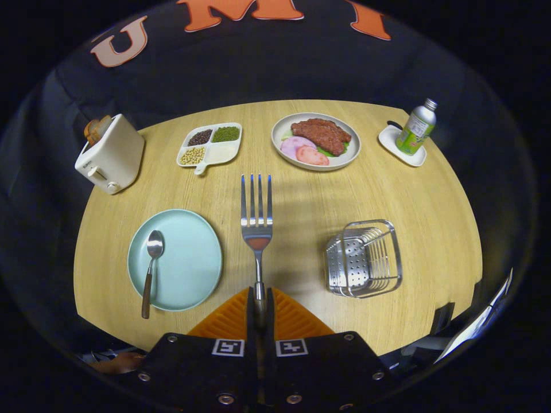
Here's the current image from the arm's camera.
Operator: Which has the lower depth value, the plate at pixel <190, 261> or the table at pixel <406, 189>?
A: the table
B: the plate
Robot: B: the plate
Operator: Compute the norm of the vector from the plate at pixel <190, 261> to the table at pixel <406, 189>.
A: 48 cm
B: 95 cm
C: 24 cm
D: 191 cm
Robot: A: 48 cm
Operator: Determine whether point <232, 207> or the holder at pixel <364, 259> is closer to the camera.
A: the holder at pixel <364, 259>
B: point <232, 207>
Robot: A: the holder at pixel <364, 259>
Operator: For the spoon at pixel <151, 269> and point <356, 184>, which is farther from the camera?
A: the spoon at pixel <151, 269>
B: point <356, 184>
Robot: B: point <356, 184>
Operator: Give me the depth of point <134, 253>.
A: 14 cm
B: 20 cm
C: 29 cm
Robot: C: 29 cm
Operator: What's the distance from my viewpoint to point <341, 285>?
A: 37 cm
B: 24 cm
Robot: B: 24 cm
Operator: Tell me the distance between point <356, 184> and the holder at pixel <364, 259>.
A: 10 cm
B: 17 cm
C: 29 cm
Robot: B: 17 cm
